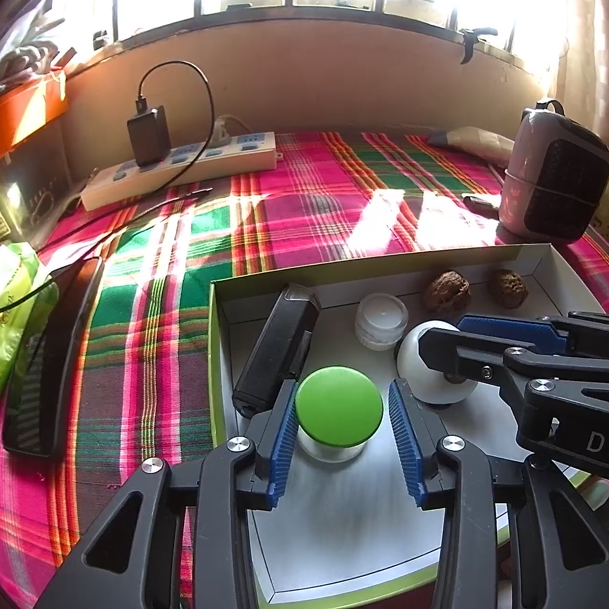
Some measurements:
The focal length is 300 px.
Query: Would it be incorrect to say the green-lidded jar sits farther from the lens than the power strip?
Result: Yes.
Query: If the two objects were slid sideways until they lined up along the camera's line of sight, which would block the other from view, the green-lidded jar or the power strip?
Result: The green-lidded jar.
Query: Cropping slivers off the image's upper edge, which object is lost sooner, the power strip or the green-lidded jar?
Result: The power strip.
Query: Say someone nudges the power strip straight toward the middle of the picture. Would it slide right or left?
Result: Right.
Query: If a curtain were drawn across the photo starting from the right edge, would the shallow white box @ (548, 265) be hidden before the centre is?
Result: Yes.
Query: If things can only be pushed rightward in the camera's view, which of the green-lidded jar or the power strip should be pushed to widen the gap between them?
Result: The green-lidded jar.
